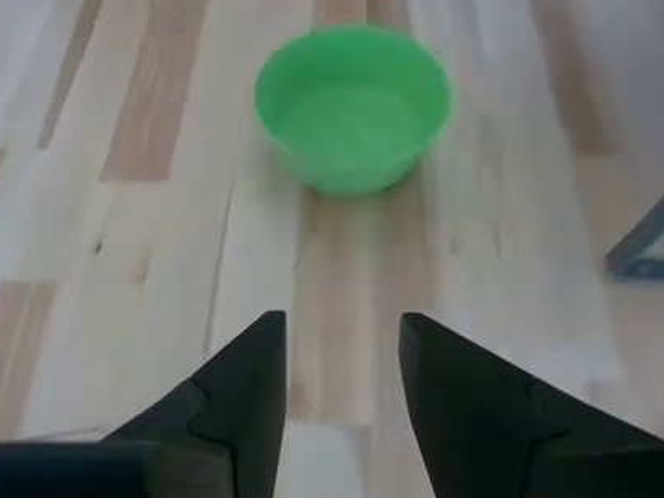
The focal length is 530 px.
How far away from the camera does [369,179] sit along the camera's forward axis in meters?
0.310

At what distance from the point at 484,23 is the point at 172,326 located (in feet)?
1.088

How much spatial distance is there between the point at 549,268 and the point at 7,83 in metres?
0.404

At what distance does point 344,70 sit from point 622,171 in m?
0.193

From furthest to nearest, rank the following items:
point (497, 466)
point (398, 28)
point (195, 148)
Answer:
1. point (398, 28)
2. point (195, 148)
3. point (497, 466)

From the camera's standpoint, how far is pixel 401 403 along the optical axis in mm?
273

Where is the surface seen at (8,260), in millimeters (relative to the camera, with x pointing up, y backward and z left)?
(-7, -307, 198)

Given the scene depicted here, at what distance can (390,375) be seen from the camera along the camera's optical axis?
11.01 inches

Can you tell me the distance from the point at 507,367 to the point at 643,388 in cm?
24.5

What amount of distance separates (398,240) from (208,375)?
0.253 m

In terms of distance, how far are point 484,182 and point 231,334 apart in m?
0.186

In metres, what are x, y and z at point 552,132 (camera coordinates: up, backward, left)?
(0.079, -0.365, -0.148)

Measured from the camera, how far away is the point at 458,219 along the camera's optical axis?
1.078 ft

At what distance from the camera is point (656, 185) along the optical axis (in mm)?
343

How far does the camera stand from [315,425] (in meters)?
0.266

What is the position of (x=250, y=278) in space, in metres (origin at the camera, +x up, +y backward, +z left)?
(-0.017, -0.306, 0.048)

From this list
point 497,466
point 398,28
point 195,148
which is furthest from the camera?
point 398,28

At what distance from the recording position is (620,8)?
43.0cm

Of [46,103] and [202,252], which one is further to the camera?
[46,103]

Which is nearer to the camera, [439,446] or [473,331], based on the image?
[439,446]

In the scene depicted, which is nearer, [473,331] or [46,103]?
[473,331]

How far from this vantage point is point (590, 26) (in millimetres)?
419

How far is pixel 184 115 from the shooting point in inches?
14.44
